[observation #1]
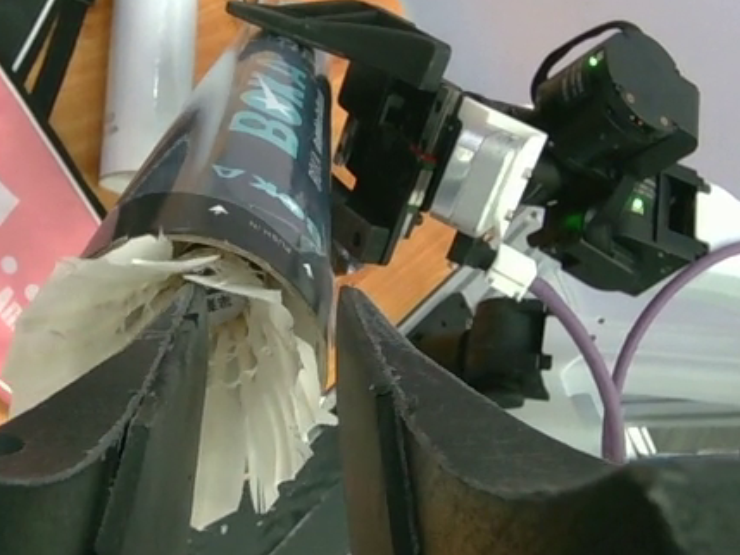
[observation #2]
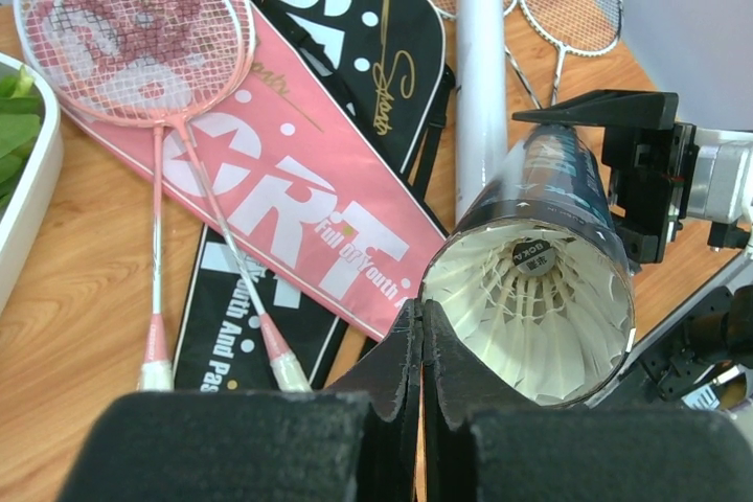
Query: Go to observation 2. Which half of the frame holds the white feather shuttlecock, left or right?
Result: Right
